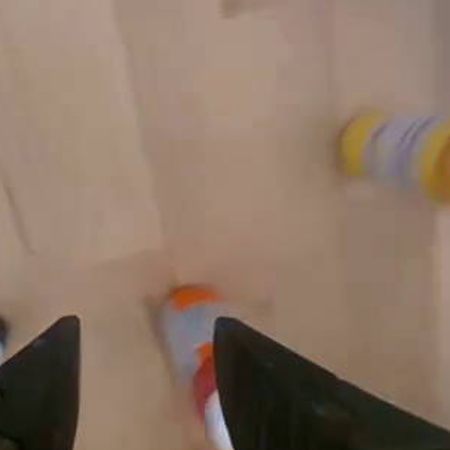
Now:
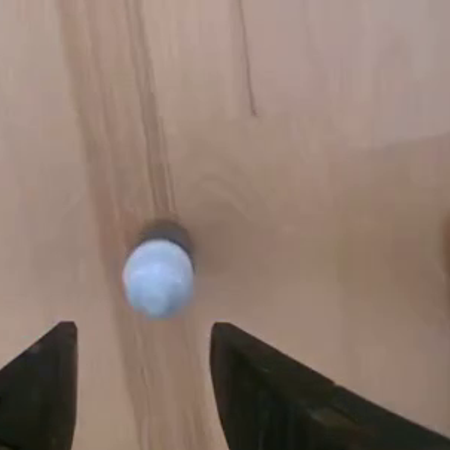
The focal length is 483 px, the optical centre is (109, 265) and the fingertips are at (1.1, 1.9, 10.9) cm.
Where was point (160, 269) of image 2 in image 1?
out of view
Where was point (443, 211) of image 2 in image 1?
[141, 294]
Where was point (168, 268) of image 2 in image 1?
out of view
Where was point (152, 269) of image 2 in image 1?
out of view
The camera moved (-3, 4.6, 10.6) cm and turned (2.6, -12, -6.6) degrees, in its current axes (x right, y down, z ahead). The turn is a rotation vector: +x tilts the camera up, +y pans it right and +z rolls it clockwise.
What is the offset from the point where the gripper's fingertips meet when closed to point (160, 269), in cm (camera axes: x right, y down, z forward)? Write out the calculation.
Match in image 1: out of view, so can't triangulate
Depth: about 12.0 cm
Right of the camera = (x - centre x) * depth / focal length = (160 - 109) * 12.0 / 483 = 1.3 cm
Down from the camera = (y - centre y) * depth / focal length = (269 - 265) * 12.0 / 483 = 0.1 cm
From the fingertips = (right, down, depth) - fingertips = (1.3, 0.1, 12.0) - (1.1, 1.9, 10.9) = (0.2, -1.8, 1.1) cm
Between the fingers? no
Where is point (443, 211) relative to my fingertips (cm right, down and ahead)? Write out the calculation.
Match in image 1: (141, 294)
Lens distortion: small
With the camera's turn undone = (141, 294) rotated by (-2.6, 12, 6.6) degrees = (241, 327)
Parallax in x = 241 - 443 = -202 px
Pixels from centre = 241 - 109 = 132 px
Depth = (focal length * move right - pixels from centre * move ahead) / parallax = (483 * (-3) - 132 * 10.6) / (-202) = (-1449 - 1399.2) / (-202) = -2848.2 / (-202) = 14.1 cm
Right of the camera: about 9.9 cm
Down from the camera: about -1.6 cm
From the fingertips = (right, down, depth) - fingertips = (9.9, -1.6, 14.1) - (1.1, 1.9, 10.9) = (8.8, -3.5, 3.2) cm
Between the fingers? no
